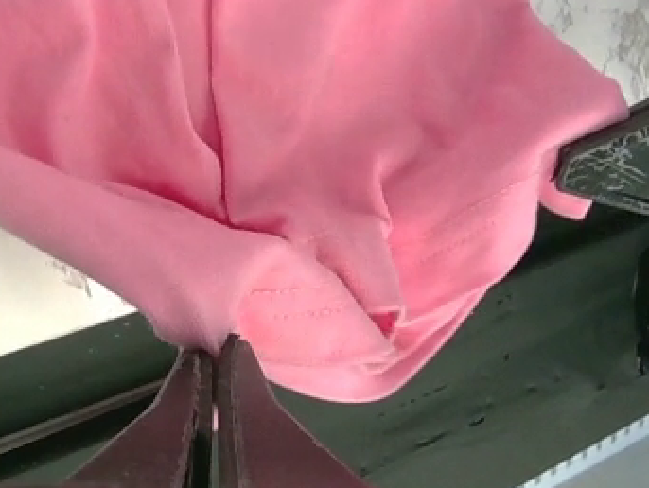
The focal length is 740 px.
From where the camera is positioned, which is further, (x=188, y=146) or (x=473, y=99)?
(x=473, y=99)

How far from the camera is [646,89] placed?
0.34m

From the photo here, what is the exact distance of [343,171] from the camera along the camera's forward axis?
0.715ft

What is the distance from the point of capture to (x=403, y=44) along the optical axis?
0.764ft

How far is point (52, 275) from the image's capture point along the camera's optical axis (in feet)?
0.68

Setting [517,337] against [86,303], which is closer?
[86,303]

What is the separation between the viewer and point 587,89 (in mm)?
215

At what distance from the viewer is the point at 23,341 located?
208 mm

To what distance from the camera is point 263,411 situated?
0.10m

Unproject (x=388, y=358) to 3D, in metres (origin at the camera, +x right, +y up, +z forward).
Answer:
(0.016, -0.030, 0.196)

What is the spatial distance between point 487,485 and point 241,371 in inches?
10.28

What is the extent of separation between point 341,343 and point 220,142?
6.9cm

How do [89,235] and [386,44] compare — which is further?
[386,44]

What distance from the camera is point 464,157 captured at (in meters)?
0.22

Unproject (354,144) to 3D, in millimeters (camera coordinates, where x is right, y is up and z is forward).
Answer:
(8, 29, 222)

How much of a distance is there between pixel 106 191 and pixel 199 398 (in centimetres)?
7.2

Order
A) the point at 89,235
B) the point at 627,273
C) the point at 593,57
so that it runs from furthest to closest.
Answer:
the point at 627,273 > the point at 593,57 > the point at 89,235

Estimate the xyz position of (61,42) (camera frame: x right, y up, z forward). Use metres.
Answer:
(-0.066, 0.050, 0.180)

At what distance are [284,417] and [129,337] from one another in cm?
13.9

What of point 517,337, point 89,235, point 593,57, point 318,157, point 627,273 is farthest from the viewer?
point 627,273

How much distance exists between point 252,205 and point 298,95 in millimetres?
36

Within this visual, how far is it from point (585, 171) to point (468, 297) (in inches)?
1.83

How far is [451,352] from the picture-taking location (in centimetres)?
31.5
